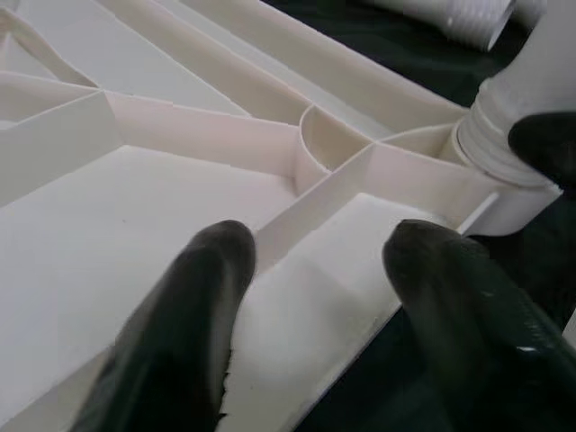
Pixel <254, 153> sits 17.7 centimeters from the camera.
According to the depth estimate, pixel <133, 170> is 17.6 centimeters from the camera.
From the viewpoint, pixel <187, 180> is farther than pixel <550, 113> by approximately 4.1 centimeters.
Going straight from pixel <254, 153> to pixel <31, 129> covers 9.6 centimeters.
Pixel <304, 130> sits 17.4 centimeters from the camera.
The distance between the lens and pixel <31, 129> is 15.4 centimeters.
